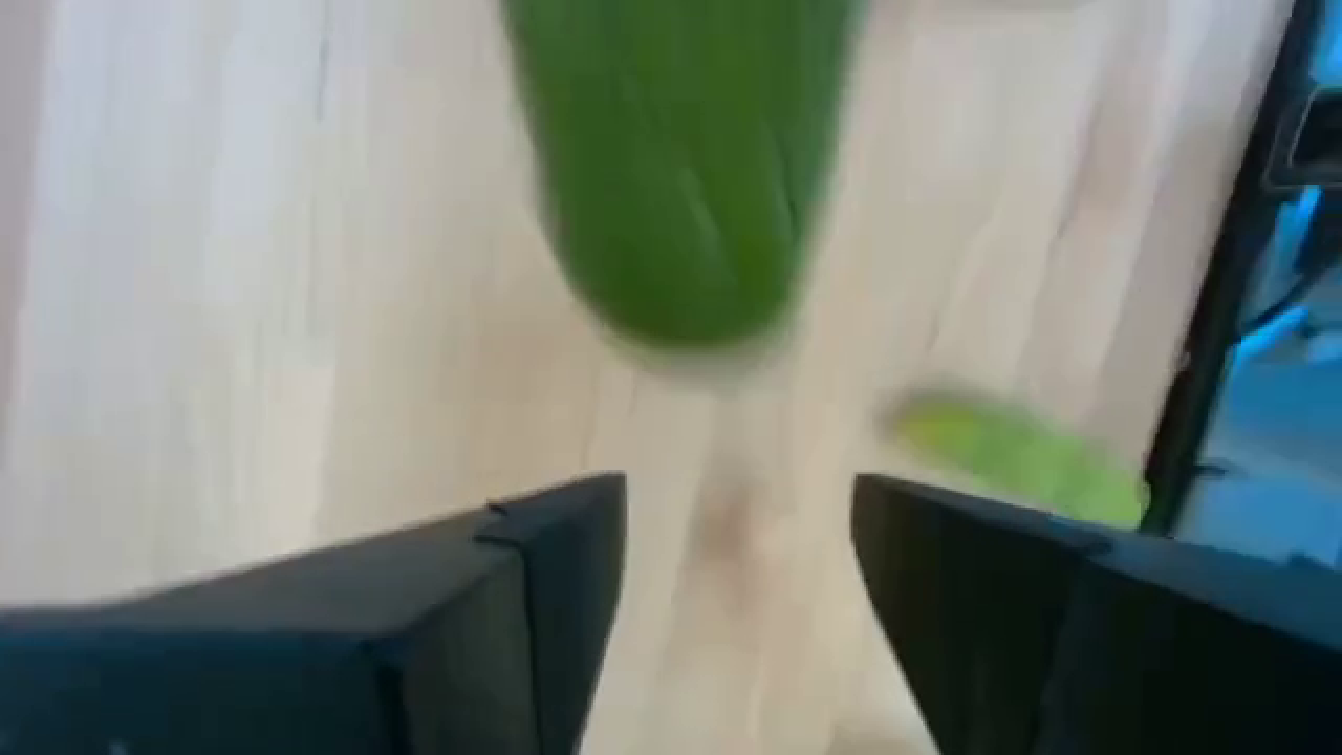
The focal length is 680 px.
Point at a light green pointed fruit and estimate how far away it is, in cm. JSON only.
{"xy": [967, 430], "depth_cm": 28.8}
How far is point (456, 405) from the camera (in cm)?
25.4
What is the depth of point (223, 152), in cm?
22.3
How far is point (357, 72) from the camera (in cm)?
23.2
